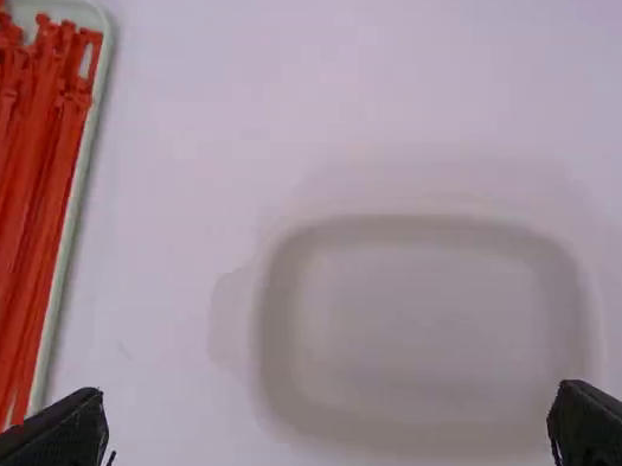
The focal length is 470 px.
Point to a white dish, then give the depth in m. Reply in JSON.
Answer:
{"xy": [422, 330], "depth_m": 0.290}

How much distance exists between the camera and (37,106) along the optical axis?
34.7cm

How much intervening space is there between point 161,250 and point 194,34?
0.163 m

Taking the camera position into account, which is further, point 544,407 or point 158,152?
point 158,152

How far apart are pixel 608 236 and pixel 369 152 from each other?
162 millimetres

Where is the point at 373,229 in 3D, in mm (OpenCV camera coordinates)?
(41, -2, 305)

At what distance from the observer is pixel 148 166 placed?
1.107 ft

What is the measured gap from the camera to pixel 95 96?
1.123ft

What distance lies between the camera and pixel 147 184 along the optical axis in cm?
33.5

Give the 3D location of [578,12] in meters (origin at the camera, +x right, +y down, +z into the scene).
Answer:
(0.185, -0.152, 0.313)

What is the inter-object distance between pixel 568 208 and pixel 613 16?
0.140 metres

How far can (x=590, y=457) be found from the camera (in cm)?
8.0

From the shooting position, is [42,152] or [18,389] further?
[42,152]

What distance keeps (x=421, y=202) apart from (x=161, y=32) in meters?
0.232

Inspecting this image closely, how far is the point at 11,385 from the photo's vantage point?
0.321 meters

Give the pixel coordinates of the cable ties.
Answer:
[7,210]

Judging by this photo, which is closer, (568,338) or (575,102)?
(568,338)

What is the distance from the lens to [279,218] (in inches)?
12.49

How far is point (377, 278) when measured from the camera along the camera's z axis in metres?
0.299
